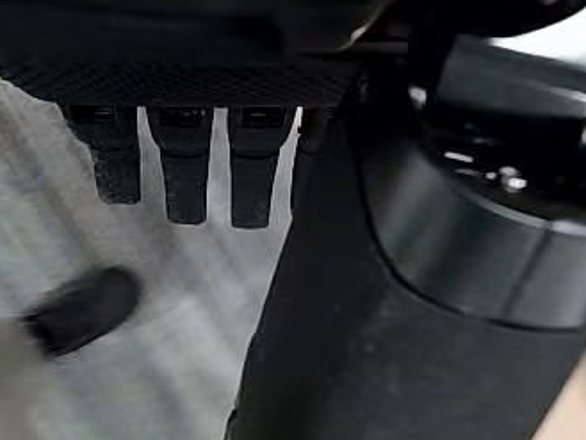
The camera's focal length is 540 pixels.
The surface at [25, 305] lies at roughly 0.542 metres from the camera.
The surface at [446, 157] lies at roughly 0.053 metres from the camera.
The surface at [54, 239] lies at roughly 0.544 metres from the camera.
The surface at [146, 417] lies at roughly 0.581 metres from the camera.
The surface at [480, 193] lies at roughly 0.049 metres from the camera.
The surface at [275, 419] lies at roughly 0.066 metres from the camera.
